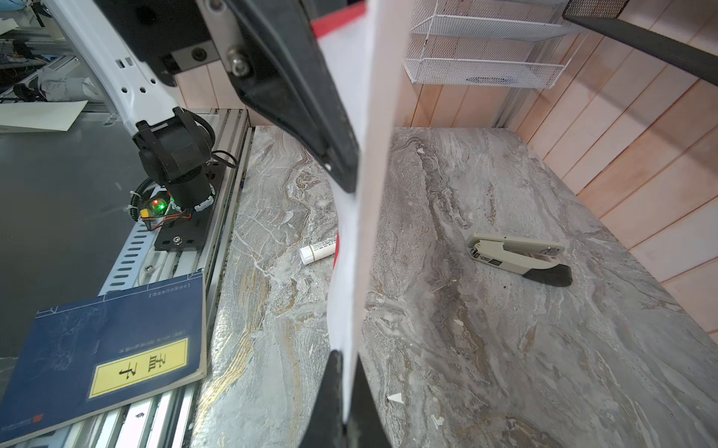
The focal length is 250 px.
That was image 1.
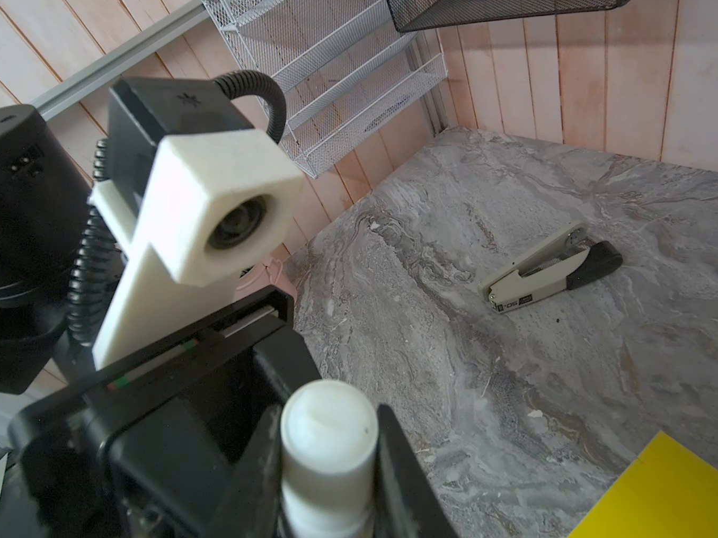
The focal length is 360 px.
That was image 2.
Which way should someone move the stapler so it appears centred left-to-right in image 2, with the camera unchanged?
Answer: Left.
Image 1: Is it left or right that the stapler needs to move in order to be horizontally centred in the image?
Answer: Left.
